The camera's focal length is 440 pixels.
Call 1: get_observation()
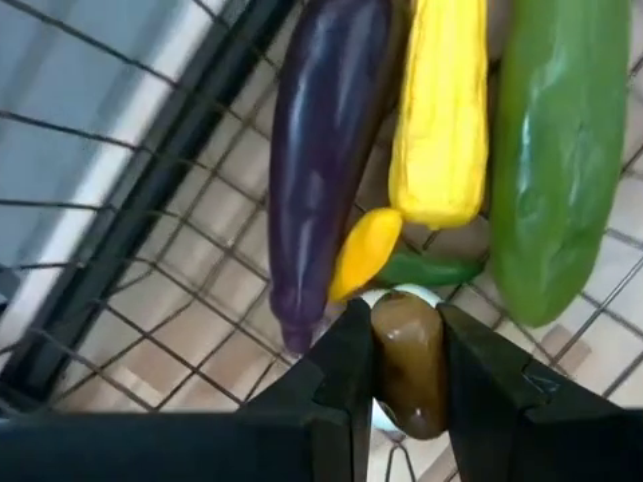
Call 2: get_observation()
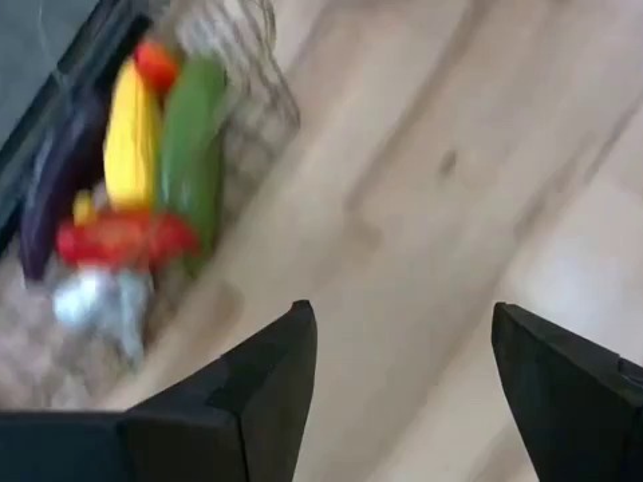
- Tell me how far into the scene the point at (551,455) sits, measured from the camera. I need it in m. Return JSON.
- {"value_m": 0.075}
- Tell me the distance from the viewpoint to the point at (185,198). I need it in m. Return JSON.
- {"value_m": 0.305}
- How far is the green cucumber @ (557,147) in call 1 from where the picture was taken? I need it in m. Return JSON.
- {"value_m": 0.143}
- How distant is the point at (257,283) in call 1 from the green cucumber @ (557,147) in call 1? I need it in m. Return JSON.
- {"value_m": 0.146}
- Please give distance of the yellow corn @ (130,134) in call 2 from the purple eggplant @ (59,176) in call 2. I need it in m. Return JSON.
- {"value_m": 0.066}
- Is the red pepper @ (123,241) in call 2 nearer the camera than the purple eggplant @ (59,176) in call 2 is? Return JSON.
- {"value": true}
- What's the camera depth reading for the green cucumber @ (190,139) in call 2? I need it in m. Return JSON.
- {"value_m": 0.309}
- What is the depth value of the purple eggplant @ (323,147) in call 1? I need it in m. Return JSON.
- {"value_m": 0.163}
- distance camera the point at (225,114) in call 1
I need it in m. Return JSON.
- {"value_m": 0.203}
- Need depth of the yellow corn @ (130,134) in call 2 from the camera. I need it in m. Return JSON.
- {"value_m": 0.326}
